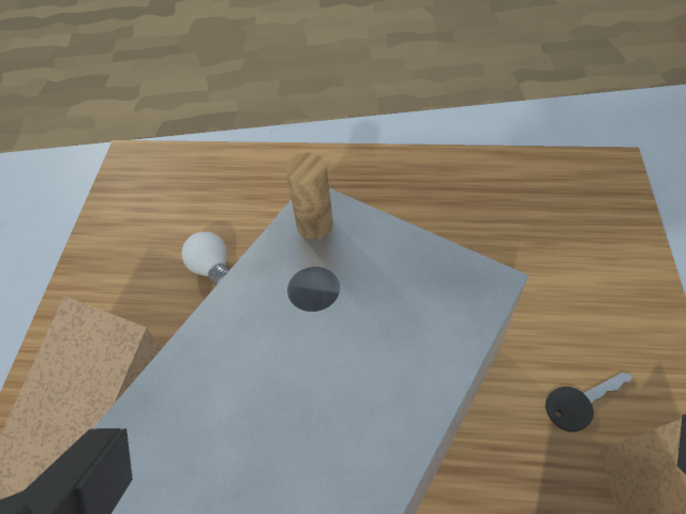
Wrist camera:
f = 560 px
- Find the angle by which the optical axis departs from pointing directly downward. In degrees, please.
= 35
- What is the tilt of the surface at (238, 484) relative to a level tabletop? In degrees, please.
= 0
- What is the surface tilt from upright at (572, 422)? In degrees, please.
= 90
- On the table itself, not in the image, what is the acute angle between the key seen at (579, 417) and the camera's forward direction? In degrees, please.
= 78
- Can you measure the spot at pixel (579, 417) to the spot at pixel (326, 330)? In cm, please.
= 15
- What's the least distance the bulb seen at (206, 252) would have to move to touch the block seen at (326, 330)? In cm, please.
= 3
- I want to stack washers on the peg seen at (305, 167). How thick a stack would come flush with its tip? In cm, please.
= 4
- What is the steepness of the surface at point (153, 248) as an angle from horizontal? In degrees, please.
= 0
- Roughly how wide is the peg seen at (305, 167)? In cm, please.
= 2
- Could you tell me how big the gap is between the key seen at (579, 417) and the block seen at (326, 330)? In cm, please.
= 3
